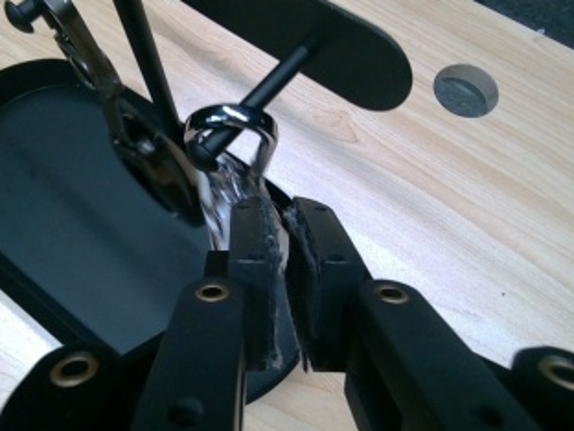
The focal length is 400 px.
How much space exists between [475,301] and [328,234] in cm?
22.6

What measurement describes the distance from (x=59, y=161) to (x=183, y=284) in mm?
134

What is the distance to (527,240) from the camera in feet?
0.96

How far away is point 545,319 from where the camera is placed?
27.7cm

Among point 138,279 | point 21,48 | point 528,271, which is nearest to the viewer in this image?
point 138,279

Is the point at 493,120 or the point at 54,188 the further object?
the point at 493,120

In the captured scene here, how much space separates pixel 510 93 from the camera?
1.088 ft

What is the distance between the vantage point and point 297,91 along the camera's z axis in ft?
1.04

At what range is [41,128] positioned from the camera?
290 millimetres

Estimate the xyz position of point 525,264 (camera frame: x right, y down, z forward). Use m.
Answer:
(0.160, 0.033, 0.287)

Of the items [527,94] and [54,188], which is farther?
[527,94]

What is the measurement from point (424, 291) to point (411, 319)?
8.75 inches

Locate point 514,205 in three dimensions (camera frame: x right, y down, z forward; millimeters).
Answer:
(160, -7, 301)

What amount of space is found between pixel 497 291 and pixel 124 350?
0.25m

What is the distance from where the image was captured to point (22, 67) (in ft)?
0.89

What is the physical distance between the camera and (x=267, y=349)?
3.16 inches

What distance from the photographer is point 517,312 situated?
27.7 cm
